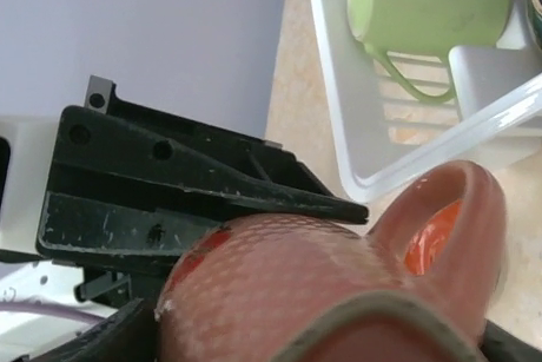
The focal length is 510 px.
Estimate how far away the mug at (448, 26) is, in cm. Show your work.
Physical span ≈ 11.4 cm
Opposite edges: (350, 26), (504, 26)
Apparent span = 504 − 350 = 154 px
Distance from the camera = focal length × physical span / apparent span = 510 × 11.4 / 154 = 37.8 cm
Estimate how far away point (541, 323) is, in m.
0.401
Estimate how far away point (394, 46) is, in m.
0.383
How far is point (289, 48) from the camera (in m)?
0.743
